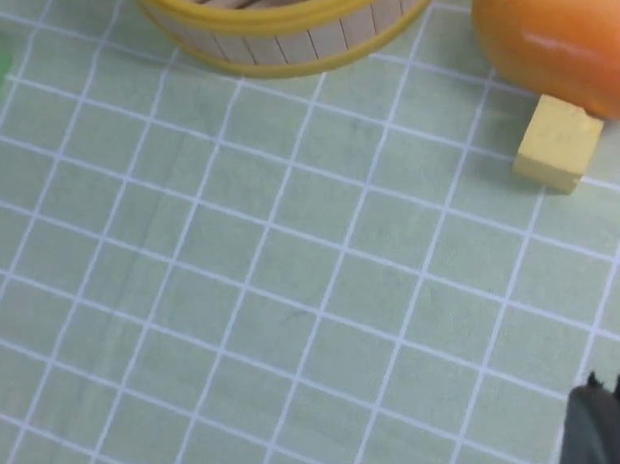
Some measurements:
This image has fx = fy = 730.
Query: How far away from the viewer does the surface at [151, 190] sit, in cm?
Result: 45.9 cm
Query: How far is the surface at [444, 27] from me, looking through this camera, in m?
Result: 0.447 m
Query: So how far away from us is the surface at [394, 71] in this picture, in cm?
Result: 44.5 cm
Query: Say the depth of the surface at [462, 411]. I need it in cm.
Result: 39.7 cm
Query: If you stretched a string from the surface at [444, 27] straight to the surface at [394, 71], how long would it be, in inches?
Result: 1.6 in
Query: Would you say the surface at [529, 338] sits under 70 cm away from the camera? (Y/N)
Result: Y
